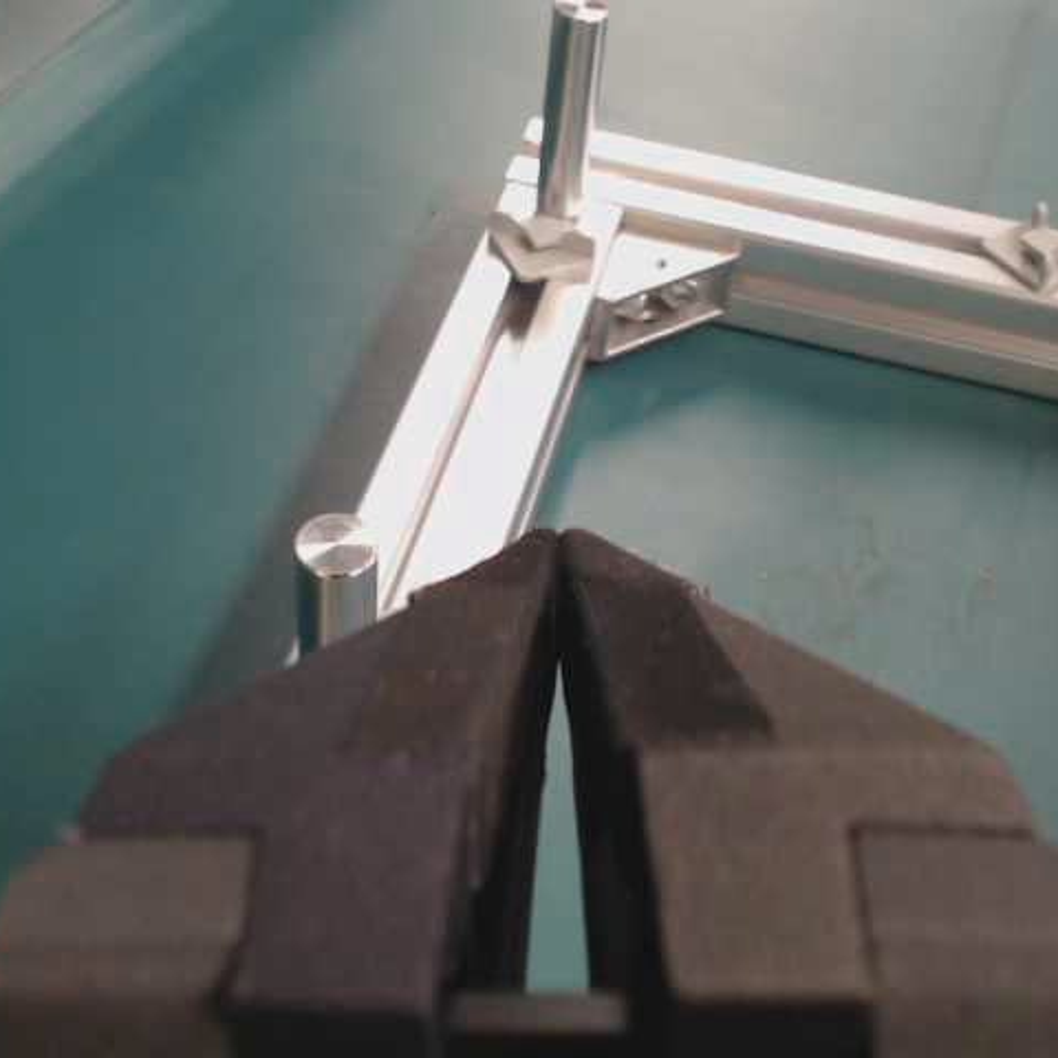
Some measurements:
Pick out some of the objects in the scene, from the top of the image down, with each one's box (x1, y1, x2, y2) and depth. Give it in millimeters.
- silver metal rod: [538, 0, 608, 220], 317 mm
- silver metal rod: [293, 514, 377, 655], 197 mm

